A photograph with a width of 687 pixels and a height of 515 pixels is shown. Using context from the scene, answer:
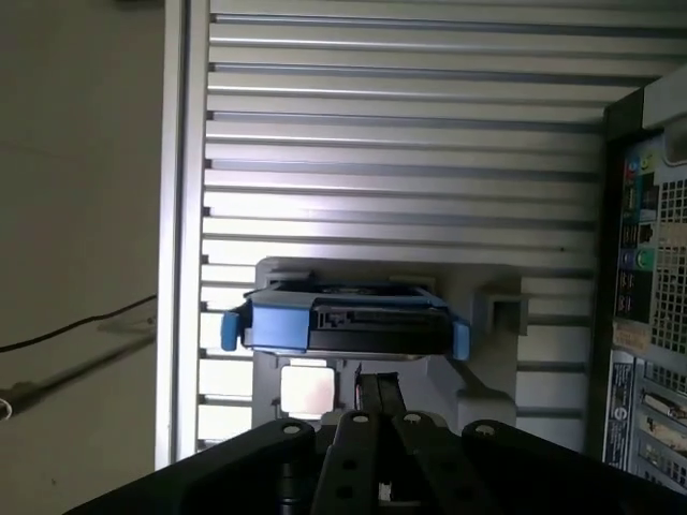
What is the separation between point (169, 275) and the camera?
1.160ft

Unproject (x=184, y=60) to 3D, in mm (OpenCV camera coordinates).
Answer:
(-134, -171, 355)

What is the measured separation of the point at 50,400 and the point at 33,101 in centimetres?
83.8

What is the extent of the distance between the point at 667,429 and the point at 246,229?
0.331 metres

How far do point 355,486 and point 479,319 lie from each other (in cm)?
27.0

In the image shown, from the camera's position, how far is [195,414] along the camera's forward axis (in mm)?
357

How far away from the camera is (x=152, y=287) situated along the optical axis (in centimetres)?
116.4

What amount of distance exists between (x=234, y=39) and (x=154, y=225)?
0.921m

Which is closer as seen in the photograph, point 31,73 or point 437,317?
point 437,317

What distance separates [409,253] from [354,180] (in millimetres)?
75

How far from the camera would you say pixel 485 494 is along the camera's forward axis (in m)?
0.074

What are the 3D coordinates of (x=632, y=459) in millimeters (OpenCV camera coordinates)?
(210, 143, 305)

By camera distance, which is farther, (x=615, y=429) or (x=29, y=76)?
(x=29, y=76)

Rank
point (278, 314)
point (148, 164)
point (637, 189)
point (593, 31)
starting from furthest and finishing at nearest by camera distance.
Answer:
1. point (148, 164)
2. point (593, 31)
3. point (637, 189)
4. point (278, 314)

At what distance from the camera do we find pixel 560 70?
13.44 inches

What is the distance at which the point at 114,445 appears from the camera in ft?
3.893

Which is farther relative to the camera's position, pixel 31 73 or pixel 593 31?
pixel 31 73

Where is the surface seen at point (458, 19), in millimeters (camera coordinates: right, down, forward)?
(94, -198, 342)

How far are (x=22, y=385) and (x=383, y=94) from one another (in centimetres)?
133.2

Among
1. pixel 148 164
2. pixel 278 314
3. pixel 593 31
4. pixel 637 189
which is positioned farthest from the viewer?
pixel 148 164

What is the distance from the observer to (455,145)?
13.58 inches

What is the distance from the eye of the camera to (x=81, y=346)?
1175 mm

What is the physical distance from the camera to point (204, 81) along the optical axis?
0.352m
